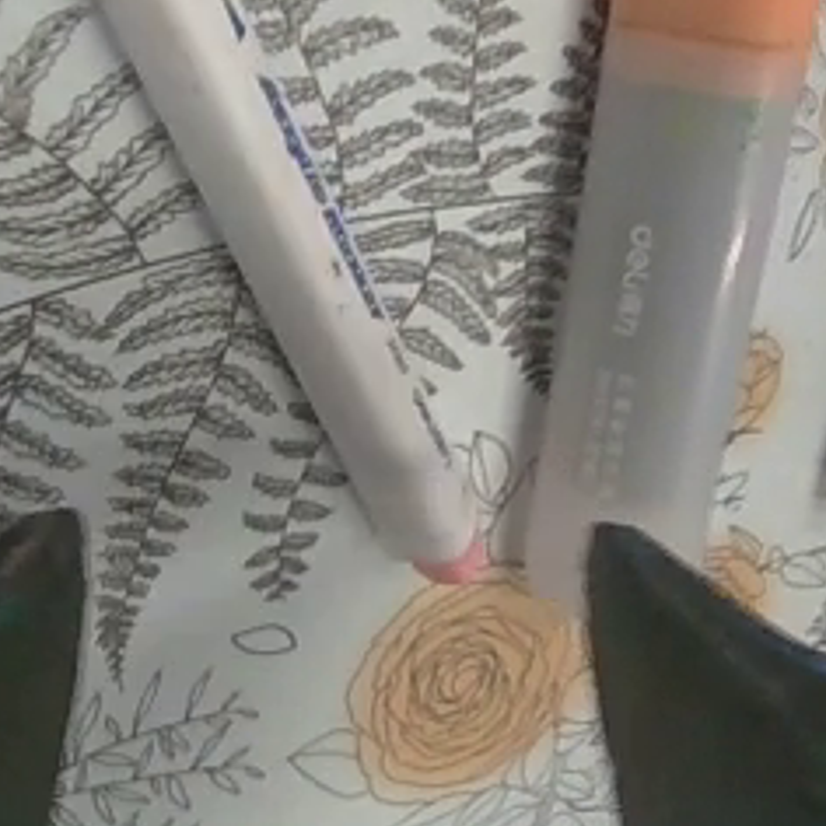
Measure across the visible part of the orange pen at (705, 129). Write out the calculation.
Physical size ≈ 2.2 cm
Edges: (597, 107), (786, 146)
Size in pixels = √((786 - 597)² + (146 - 107)²) = 193 px
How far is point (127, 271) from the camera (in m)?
0.15
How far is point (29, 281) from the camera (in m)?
0.15
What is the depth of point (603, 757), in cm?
22.0
